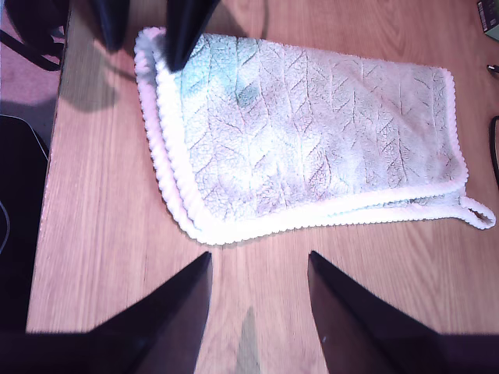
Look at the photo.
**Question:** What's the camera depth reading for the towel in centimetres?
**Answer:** roughly 23.9 centimeters

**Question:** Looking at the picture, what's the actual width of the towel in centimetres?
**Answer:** roughly 13.3 centimeters

